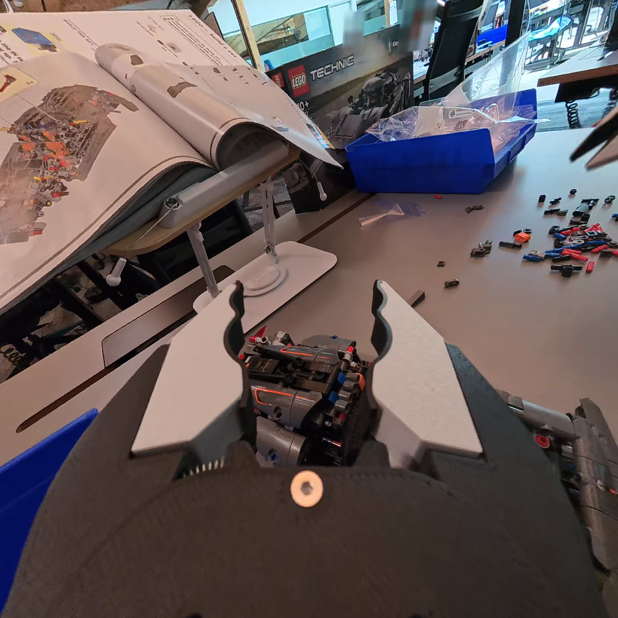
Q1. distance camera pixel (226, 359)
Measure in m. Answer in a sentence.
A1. I'd say 0.083 metres.

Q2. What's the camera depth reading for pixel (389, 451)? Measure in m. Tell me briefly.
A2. 0.069 metres or so.

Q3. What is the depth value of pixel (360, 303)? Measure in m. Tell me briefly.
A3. 0.336 metres from the camera.

